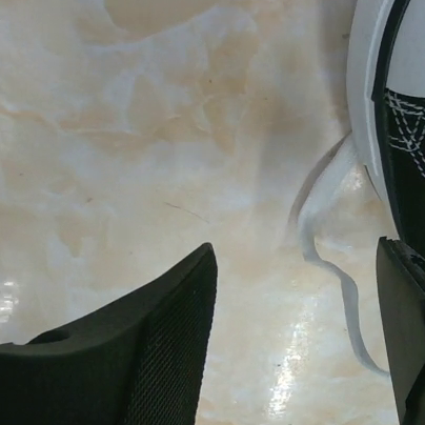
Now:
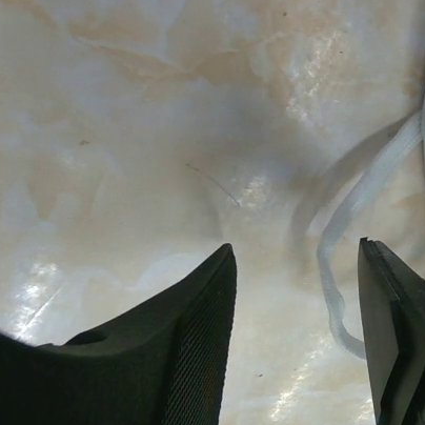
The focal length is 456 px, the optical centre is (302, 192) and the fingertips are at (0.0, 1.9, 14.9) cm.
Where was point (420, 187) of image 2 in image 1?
[372, 195]
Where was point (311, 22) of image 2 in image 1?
[233, 82]
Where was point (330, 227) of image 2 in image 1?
[302, 237]
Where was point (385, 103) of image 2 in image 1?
[319, 130]
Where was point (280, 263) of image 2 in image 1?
[267, 271]
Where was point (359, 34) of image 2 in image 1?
[276, 82]
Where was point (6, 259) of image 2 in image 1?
[56, 287]
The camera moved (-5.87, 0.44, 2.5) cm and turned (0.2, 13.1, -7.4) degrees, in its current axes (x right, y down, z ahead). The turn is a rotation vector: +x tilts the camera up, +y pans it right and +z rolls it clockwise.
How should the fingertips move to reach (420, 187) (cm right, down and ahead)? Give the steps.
Same point in image 1: (372, 195)
Lens distortion: small
With the camera's turn undone = (372, 195) rotated by (-0.2, -13.1, 7.4) degrees = (266, 199)
Shift in x = 266 - 420 = -154 px
Pixels from centre = 266 - 302 = -36 px
Depth = (focal length × move right - pixels from centre × move ahead) / shift = (456 × (-5.87) - (-36) × 2.5) / (-154) = (-2676.72 - (-90)) / (-154) = -2586.72 / (-154) = 16.8 cm
Right of the camera = (x - centre x) × depth / focal length = (420 - 302) × 16.8 / 456 = 4.3 cm
Down from the camera = (y - centre y) × depth / focal length = (187 - 192) × 16.8 / 456 = -0.2 cm
Offset = (right, down, depth) - fingertips = (4.3, -0.2, 16.8) - (0.0, 1.9, 14.9) = (4.3, -2.1, 1.9) cm
Would the fingertips close on that exact spot? no
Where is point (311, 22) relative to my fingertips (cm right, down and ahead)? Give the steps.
Same point in image 1: (233, 82)
Lens distortion: small
With the camera's turn undone = (233, 82) rotated by (-0.2, -13.1, 7.4) degrees = (137, 62)
Shift in x = 137 - 311 = -174 px
Pixels from centre = 137 - 302 = -165 px
Depth = (focal length × move right - pixels from centre × move ahead) / shift = (456 × (-5.87) - (-165) × 2.5) / (-174) = (-2676.72 - (-412.5)) / (-174) = -2264.22 / (-174) = 13.0 cm
Right of the camera = (x - centre x) × depth / focal length = (311 - 302) × 13.0 / 456 = 0.3 cm
Down from the camera = (y - centre y) × depth / focal length = (22 - 192) × 13.0 / 456 = -4.8 cm
Offset = (right, down, depth) - fingertips = (0.3, -4.8, 13.0) - (0.0, 1.9, 14.9) = (0.3, -6.7, -1.9) cm
Would the fingertips close on that exact spot? no
